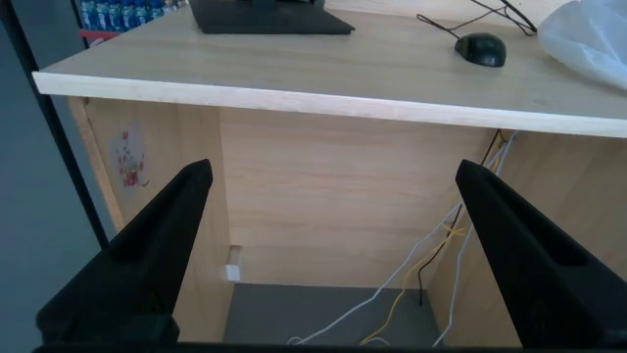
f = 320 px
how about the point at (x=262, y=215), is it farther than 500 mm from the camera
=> yes
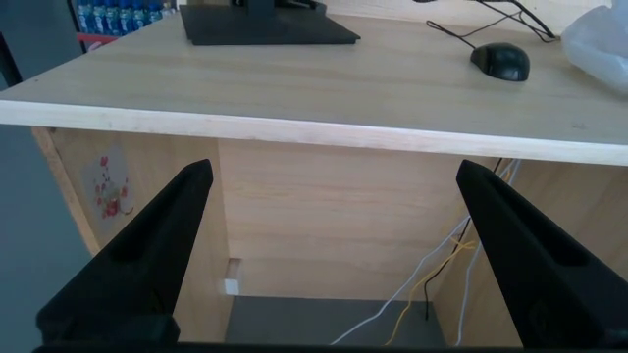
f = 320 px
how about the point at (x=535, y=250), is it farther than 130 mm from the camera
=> no
